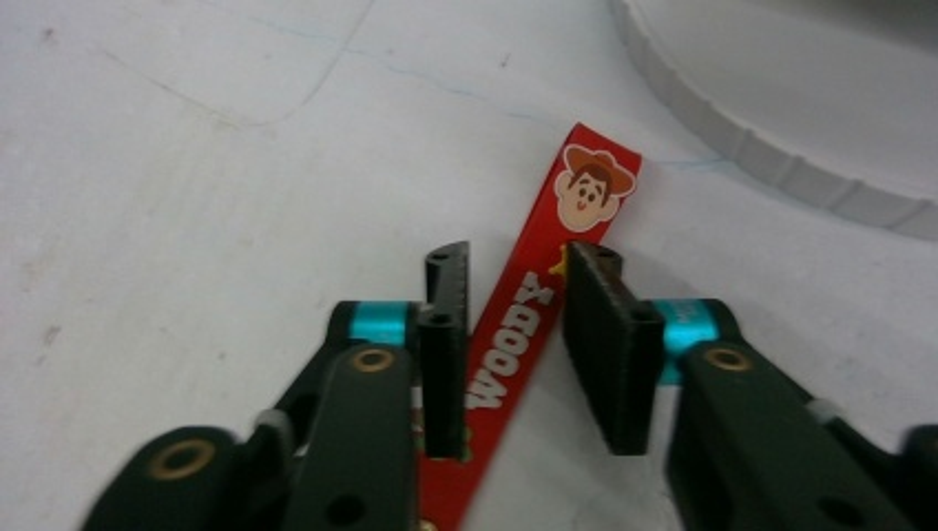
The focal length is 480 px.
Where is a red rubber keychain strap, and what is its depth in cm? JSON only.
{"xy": [591, 180], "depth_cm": 11.0}
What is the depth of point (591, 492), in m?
0.102
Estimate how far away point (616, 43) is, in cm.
12.1
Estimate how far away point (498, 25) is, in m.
0.134
